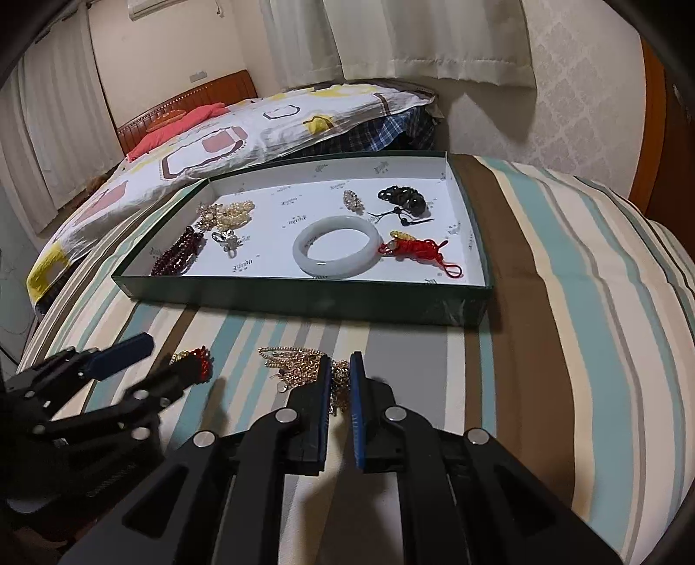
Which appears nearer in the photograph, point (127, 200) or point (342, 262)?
point (342, 262)

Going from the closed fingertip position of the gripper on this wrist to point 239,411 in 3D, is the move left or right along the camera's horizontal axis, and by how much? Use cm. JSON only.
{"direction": "left", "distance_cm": 5.8}

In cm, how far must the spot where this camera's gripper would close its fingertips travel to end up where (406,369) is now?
3.6

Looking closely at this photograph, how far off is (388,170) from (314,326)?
21.5 centimetres

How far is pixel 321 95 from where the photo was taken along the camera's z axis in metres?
0.771

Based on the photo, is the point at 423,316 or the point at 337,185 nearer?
the point at 423,316

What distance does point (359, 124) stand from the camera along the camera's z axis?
2.238 ft

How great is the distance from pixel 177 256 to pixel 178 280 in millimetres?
83

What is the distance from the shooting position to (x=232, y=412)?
0.134 metres

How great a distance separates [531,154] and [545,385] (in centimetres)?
80.7

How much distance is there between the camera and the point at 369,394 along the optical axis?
0.092 meters

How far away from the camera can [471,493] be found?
0.165ft

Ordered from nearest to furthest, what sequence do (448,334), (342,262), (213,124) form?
(448,334)
(342,262)
(213,124)

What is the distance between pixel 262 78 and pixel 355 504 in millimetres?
2771

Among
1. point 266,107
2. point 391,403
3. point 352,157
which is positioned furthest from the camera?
point 266,107

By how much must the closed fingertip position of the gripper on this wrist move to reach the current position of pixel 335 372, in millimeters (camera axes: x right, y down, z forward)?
(-3, 1, 5)

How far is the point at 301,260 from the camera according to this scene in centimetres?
20.1

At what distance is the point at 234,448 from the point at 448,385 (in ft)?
0.350

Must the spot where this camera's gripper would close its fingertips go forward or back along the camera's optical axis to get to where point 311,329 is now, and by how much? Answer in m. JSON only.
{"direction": "forward", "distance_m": 0.036}

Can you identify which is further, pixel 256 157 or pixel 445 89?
pixel 445 89

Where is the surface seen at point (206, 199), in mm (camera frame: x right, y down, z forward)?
(-194, -145, 338)

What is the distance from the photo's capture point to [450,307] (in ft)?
0.442

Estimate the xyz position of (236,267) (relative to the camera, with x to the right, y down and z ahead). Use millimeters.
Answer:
(-90, -27, 221)

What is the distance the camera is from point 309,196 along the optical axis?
0.943 ft

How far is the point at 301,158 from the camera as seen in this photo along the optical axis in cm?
29.6

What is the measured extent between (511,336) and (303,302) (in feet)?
0.422

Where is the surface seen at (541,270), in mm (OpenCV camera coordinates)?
(155, -21, 161)
